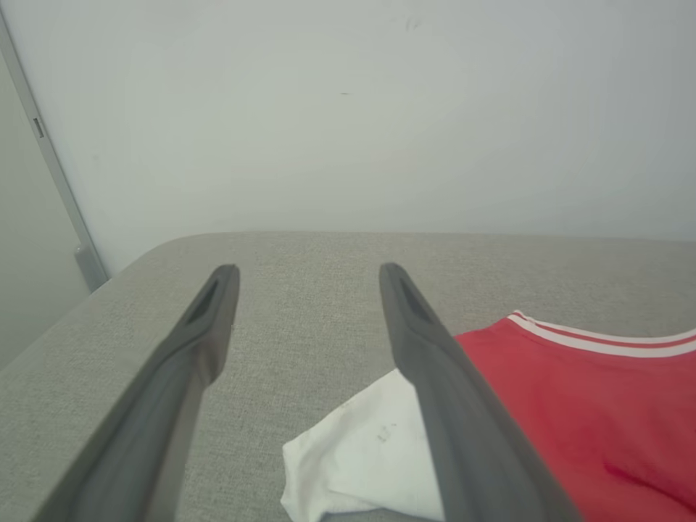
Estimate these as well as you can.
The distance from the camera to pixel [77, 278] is 759mm.
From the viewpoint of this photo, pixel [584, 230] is 632mm away.
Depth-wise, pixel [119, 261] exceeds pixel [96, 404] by 560mm.
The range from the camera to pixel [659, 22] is 471mm.
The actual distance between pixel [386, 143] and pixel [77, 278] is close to 742mm.
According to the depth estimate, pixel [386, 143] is 596mm from the camera.
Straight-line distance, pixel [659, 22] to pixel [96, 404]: 778mm.
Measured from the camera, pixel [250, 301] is 343mm away.
